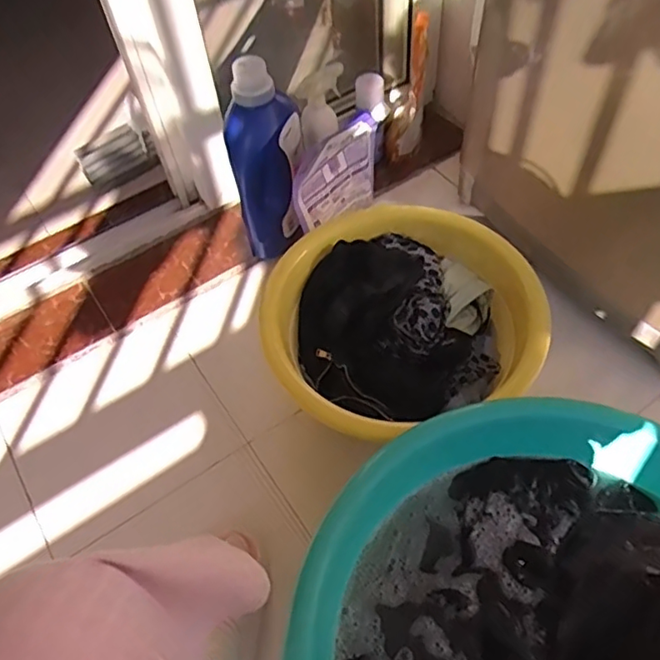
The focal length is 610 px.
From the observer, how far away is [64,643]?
29.3cm

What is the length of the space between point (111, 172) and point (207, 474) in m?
0.596

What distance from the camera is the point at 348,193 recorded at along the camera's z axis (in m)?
1.027

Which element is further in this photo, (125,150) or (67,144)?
(67,144)

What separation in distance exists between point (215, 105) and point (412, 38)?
38.4cm

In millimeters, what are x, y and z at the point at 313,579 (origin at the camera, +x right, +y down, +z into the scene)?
(-16, 253, 613)

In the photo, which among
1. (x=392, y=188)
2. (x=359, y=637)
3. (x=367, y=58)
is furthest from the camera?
(x=367, y=58)

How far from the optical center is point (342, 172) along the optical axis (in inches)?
39.01

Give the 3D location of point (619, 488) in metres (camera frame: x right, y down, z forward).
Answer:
(0.337, 0.185, 0.704)

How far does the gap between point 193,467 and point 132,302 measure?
1.076 ft

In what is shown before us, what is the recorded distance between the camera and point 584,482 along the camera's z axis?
0.707 metres

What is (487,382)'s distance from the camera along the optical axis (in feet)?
2.784

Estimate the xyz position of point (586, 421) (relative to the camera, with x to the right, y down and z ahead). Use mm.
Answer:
(284, 101, 671)

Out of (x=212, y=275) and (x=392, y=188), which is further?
(x=392, y=188)

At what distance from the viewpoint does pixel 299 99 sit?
999mm

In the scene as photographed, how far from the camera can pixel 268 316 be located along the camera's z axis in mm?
829

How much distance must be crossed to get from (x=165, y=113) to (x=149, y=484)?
574 millimetres

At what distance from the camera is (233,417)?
92.2 centimetres

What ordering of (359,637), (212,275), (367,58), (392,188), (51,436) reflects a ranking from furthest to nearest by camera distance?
(367,58) > (392,188) > (212,275) > (51,436) > (359,637)

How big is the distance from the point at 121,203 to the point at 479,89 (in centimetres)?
67.2

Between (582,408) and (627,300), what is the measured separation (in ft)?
1.024

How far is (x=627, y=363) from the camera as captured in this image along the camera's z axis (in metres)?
0.929

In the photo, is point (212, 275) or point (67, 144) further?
point (67, 144)
